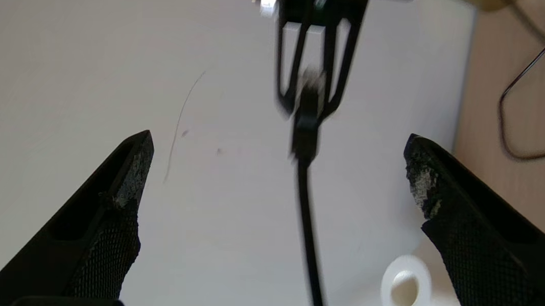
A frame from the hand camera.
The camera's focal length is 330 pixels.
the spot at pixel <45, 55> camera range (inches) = 14.0
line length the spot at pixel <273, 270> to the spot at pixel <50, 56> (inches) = 14.3
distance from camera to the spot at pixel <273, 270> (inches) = 15.6
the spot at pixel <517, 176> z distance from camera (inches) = 16.1
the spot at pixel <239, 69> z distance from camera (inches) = 16.7
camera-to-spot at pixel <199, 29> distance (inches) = 16.4
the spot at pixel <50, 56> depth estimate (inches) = 14.0
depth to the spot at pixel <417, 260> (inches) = 15.4
